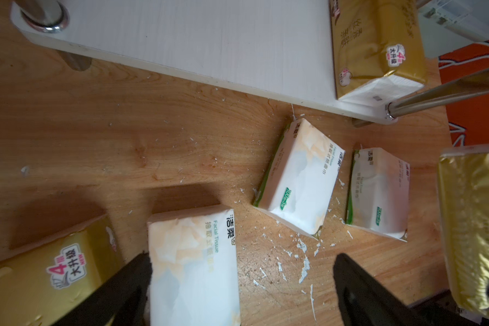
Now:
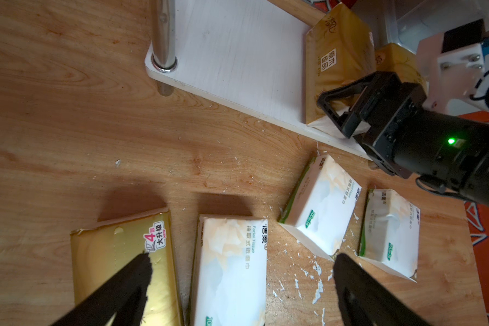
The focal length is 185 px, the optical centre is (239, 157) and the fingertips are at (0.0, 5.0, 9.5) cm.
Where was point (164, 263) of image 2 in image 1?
[86, 296]
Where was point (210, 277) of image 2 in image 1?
[164, 293]
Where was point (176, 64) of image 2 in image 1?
[67, 18]
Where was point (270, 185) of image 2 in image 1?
[239, 165]
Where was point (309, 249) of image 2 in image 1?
[291, 228]
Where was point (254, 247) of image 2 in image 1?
[218, 245]
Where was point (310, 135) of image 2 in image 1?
[280, 98]
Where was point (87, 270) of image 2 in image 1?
out of view
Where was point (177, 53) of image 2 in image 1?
[66, 2]
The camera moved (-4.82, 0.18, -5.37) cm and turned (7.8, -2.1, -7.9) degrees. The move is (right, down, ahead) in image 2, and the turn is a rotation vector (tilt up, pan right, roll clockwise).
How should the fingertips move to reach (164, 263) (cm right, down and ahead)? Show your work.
Match in image 1: (86, 296)
Lens distortion: small
With the camera's turn undone = (86, 296) rotated by (-7.8, 2.1, 7.9) degrees = (60, 309)
Parallax in x = 60 - 164 = -104 px
Pixels from centre = 60 - 239 = -179 px
Depth = (focal length * move right - pixels from centre * move ahead) / parallax = (185 * (-4.82) - (-179) * (-5.37)) / (-104) = (-891.7 - 961.23) / (-104) = -1852.93 / (-104) = 17.8 cm
Right of the camera: about -7.2 cm
Down from the camera: about 9.5 cm
Offset = (right, down, depth) - fingertips = (-7.2, 9.5, 17.8) - (0.0, 5.0, 9.5) = (-7.2, 4.5, 8.3) cm
Between the fingers? no
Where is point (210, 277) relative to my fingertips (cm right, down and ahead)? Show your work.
Match in image 1: (164, 293)
Lens distortion: small
With the camera's turn undone = (164, 293) rotated by (-7.8, 2.1, 7.9) degrees = (142, 320)
Parallax in x = 142 - 210 = -68 px
Pixels from centre = 142 - 239 = -97 px
Depth = (focal length * move right - pixels from centre * move ahead) / parallax = (185 * (-4.82) - (-97) * (-5.37)) / (-68) = (-891.7 - 520.89) / (-68) = -1412.59 / (-68) = 20.8 cm
Right of the camera: about -3.2 cm
Down from the camera: about 12.7 cm
Offset = (right, down, depth) - fingertips = (-3.2, 12.7, 20.8) - (0.0, 5.0, 9.5) = (-3.2, 7.7, 11.3) cm
Between the fingers? no
